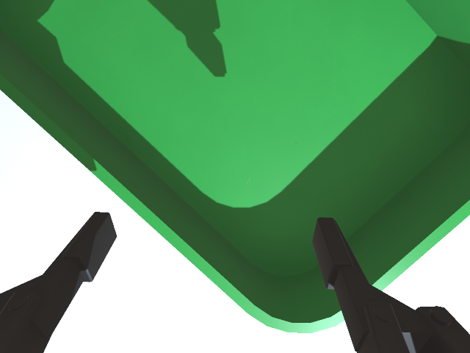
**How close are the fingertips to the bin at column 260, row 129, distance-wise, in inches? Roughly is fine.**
3 inches

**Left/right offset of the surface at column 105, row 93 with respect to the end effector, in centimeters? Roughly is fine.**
left by 8 centimeters

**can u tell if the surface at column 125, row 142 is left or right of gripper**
left

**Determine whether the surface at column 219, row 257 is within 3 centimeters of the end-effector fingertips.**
no

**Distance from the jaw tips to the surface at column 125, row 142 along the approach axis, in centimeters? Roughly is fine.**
8 centimeters

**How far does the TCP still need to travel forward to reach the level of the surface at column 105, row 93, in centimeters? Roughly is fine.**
9 centimeters

